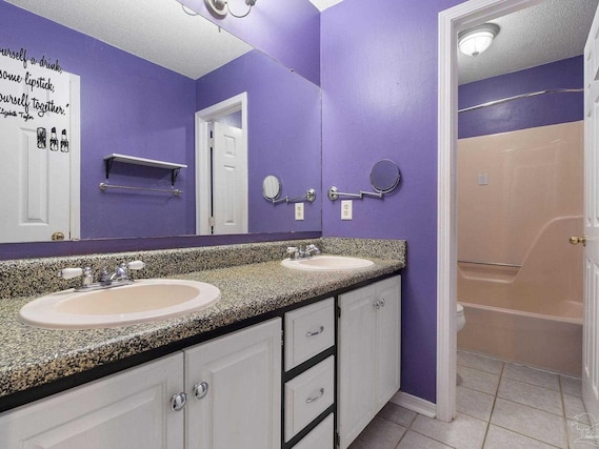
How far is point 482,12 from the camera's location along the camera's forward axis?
4.61 feet

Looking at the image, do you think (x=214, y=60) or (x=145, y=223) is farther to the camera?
(x=214, y=60)

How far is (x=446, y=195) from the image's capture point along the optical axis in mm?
1473

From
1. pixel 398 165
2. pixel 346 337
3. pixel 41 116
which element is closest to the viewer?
pixel 41 116

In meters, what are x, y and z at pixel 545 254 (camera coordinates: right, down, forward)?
(2.07, 0.26, 2.60)

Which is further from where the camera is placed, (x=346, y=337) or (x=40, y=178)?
(x=346, y=337)

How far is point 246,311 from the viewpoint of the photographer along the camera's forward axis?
0.76m

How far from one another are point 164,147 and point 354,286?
941 mm

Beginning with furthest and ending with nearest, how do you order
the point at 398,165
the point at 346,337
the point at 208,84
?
1. the point at 398,165
2. the point at 208,84
3. the point at 346,337

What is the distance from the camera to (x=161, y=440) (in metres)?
0.61

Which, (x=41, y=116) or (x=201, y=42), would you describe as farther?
(x=201, y=42)

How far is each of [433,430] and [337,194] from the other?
130 cm

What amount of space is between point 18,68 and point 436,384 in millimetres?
2044

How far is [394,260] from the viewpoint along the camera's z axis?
63.0 inches

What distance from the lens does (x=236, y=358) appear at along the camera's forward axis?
0.76m

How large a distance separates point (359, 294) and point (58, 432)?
97 centimetres

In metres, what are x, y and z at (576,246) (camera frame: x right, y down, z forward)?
(2.24, 0.18, 2.50)

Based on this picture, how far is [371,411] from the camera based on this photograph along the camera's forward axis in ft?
4.35

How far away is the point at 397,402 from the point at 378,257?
77 cm

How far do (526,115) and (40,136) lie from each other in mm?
3412

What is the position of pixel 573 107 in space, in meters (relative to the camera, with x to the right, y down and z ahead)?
(2.25, -0.96, 2.55)

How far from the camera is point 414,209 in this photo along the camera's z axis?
1588 mm

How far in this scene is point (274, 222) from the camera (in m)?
1.73
